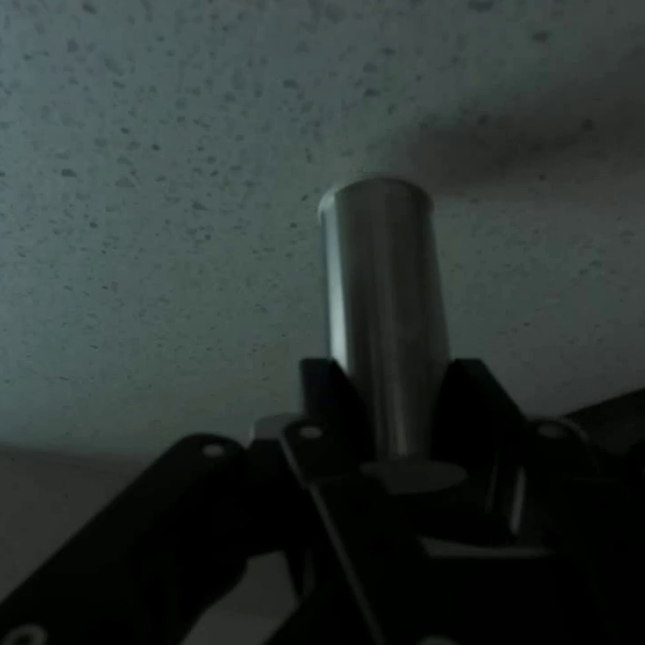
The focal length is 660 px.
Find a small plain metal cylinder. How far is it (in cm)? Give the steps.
Pixel: (383, 283)
Edges: (330, 323), (443, 314)
Apparent size = √((443 − 330)² + (323 − 314)²) = 113 px
Actual size ≈ 2.9 cm
Distance = focal length × actual size ÷ apparent size = 660 × 2.9 ÷ 113 = 16.9 cm
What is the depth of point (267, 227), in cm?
22.6
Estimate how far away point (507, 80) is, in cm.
16.3
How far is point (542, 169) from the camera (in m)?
0.191
